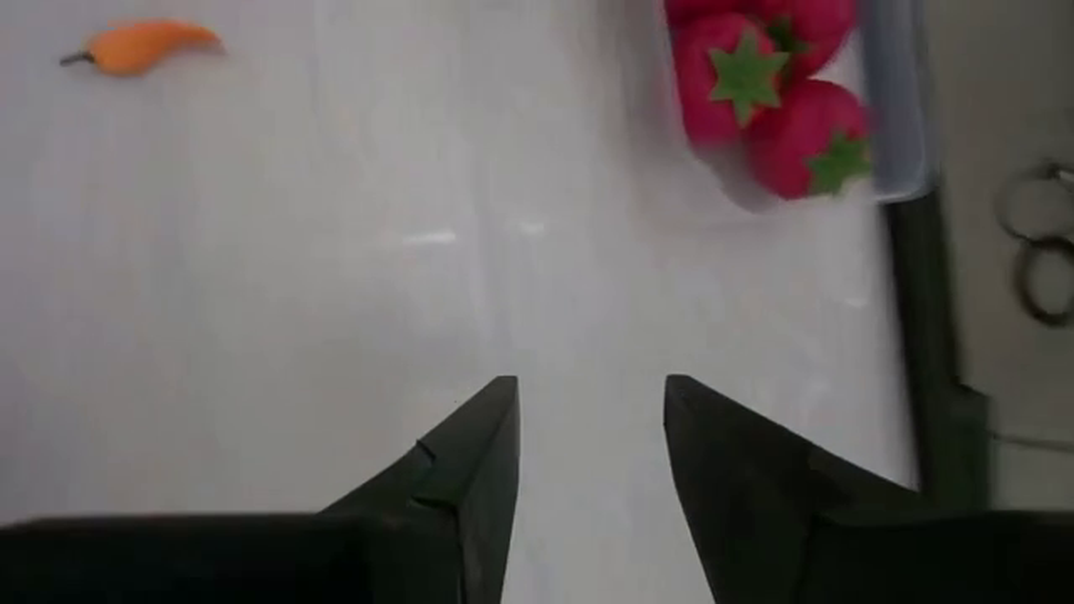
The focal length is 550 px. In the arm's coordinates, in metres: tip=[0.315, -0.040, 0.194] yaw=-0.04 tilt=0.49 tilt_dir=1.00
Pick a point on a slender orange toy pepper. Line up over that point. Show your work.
Slender orange toy pepper: pixel (128, 49)
Going straight down, the gripper lands at: (467, 358)
Error right in the picture ≈ -0.162 m
Error up in the picture ≈ 0.146 m
Picture right, in the arm's axes = (cos(yaw), sin(yaw)) = (cos(-0.04), sin(-0.04)) = (0.999, -0.040)
Picture up, in the arm's axes = (-sin(yaw), cos(yaw)) = (0.040, 0.999)
Move = error right × picture right + error up × picture up = -0.162 × (0.999, -0.040) + 0.146 × (0.040, 0.999) = (-0.156, 0.152) m
New position = tip + move = (0.315, -0.040) + (-0.156, 0.152) = (0.159, 0.112) m
Length of the move = √((-0.156)² + 0.152²) = 0.218 m
Already lined up (within 0.02 m)? 0.218 ≥ 0.02, so no
